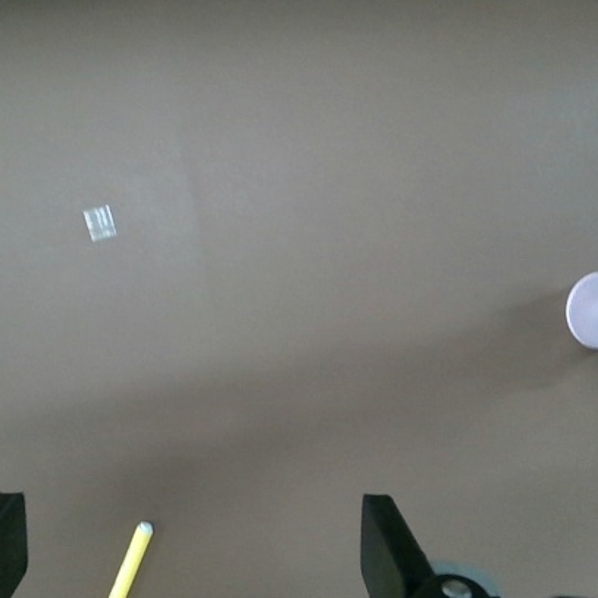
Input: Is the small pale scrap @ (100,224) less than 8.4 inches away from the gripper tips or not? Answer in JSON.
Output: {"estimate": false}
